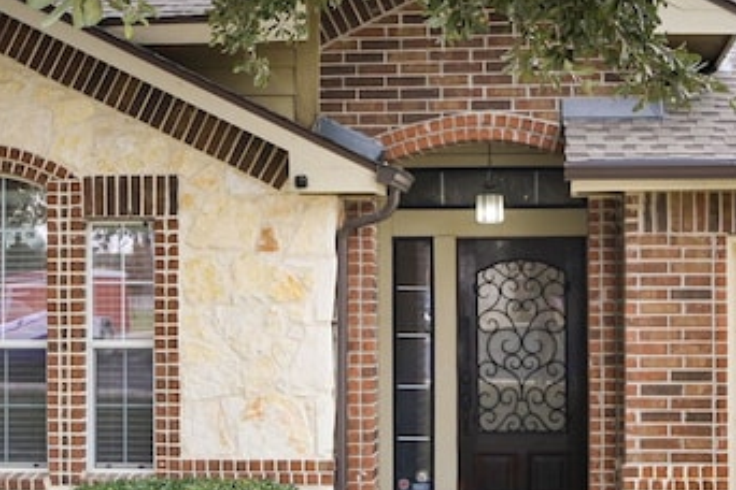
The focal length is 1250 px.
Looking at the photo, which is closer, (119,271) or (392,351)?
(119,271)

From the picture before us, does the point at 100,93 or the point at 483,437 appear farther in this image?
the point at 483,437

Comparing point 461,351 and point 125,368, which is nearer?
point 125,368

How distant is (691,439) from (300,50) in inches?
155

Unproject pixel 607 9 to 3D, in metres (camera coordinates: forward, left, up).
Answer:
(6.73, -1.30, 1.28)

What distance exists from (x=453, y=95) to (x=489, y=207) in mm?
1213

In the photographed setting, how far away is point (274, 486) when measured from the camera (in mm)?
8114

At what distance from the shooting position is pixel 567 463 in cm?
1069

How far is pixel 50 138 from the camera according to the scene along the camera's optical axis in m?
8.61

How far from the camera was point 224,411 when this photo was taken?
329 inches

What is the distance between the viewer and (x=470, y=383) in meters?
10.7

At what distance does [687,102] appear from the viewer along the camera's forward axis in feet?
24.0

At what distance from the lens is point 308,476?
8.29 meters

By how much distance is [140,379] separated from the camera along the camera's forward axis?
8.59m

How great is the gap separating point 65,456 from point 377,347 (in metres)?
2.57

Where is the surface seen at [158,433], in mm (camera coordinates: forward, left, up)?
(8420, 1400, -1262)

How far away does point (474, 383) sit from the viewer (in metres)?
10.8

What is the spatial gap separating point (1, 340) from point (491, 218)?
151 inches

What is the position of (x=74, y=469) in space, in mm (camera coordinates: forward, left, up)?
(8445, 1958, -1505)

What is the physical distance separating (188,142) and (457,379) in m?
3.54

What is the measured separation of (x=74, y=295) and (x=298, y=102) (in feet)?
6.94
